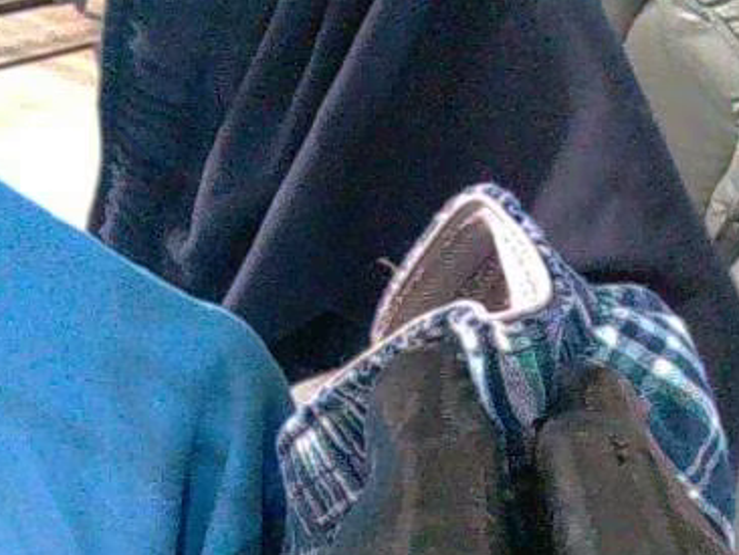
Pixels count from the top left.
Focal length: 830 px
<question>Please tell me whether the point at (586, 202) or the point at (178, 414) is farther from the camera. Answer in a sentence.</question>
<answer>Comparing the point at (178, 414) and the point at (586, 202), the more distant object is the point at (586, 202).</answer>
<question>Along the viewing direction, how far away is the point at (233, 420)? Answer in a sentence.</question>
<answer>In camera coordinates, the point at (233, 420) has a depth of 0.154 metres.</answer>
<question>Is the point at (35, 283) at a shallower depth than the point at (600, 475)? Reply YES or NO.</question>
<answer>NO.</answer>
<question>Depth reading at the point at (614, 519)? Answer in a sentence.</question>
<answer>The z-distance from the camera to the point at (614, 519) is 0.062 metres.</answer>
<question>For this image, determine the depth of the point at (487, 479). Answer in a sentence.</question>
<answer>Looking through the camera, the point at (487, 479) is about 0.068 metres away.</answer>
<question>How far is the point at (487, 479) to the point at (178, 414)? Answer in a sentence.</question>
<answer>The distance separating the point at (487, 479) and the point at (178, 414) is roughly 0.098 metres.</answer>
